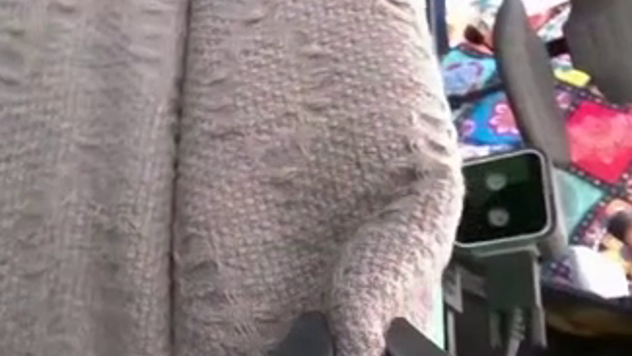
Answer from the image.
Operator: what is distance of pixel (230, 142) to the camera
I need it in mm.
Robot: Roughly 127 mm.
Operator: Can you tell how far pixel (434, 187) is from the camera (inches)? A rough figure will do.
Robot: Looks like 5 in.
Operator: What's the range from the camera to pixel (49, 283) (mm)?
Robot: Its depth is about 113 mm.
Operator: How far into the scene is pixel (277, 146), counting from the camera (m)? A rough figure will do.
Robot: Close to 0.13 m.
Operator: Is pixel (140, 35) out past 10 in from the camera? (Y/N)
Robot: N
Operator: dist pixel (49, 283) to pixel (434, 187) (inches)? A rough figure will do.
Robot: I get 3 in.
